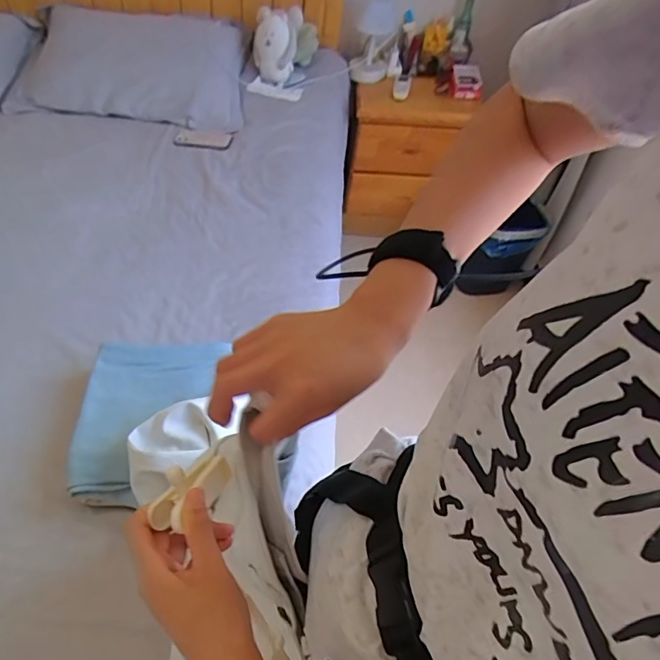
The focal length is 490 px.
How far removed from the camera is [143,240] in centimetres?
117.9

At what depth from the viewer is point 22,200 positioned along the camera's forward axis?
1.148 metres

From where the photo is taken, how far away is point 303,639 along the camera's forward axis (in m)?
0.374

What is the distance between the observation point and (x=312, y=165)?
1.469m

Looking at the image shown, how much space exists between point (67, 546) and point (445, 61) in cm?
178.9

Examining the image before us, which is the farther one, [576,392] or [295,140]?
[295,140]

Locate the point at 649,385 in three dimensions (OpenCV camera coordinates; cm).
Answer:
(9.8, 1.9, 16.9)

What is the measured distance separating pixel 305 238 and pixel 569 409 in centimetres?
105.0

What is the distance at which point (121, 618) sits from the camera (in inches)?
22.91

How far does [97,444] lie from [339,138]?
1.263m

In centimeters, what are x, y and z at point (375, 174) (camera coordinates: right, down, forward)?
(13.3, -49.7, 174.7)

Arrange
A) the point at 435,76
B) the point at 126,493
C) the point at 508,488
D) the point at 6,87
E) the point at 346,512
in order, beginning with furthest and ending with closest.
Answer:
the point at 435,76 > the point at 6,87 > the point at 126,493 > the point at 346,512 > the point at 508,488

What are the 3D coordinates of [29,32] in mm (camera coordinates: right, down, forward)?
(-914, -886, 1487)

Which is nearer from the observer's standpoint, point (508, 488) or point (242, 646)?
point (508, 488)

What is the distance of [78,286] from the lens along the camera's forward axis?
1.025m

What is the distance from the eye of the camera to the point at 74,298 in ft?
3.268

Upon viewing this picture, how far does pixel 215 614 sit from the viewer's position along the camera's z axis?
0.836 ft

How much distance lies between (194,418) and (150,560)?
1.464 ft

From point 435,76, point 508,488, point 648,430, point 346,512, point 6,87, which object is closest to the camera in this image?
point 648,430

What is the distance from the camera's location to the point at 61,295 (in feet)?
3.261

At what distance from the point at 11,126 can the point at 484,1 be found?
1.442m

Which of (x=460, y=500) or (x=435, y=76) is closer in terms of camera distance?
(x=460, y=500)

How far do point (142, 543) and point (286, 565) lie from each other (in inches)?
5.84
